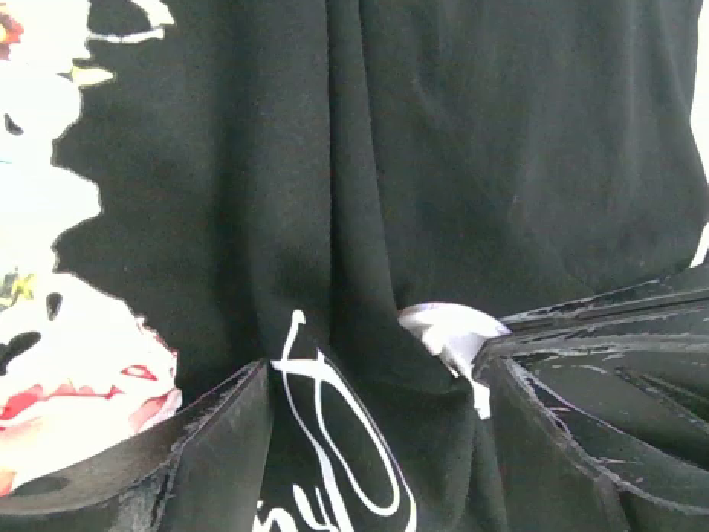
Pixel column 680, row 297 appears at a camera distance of 13.3 cm.
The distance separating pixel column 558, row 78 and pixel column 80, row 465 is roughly 19.1 cm.
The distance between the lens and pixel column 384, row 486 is 14.9 cm.
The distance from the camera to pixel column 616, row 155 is 23.6 cm.
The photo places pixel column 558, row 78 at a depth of 20.9 cm.
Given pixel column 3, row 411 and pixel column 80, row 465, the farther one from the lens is pixel column 3, row 411.
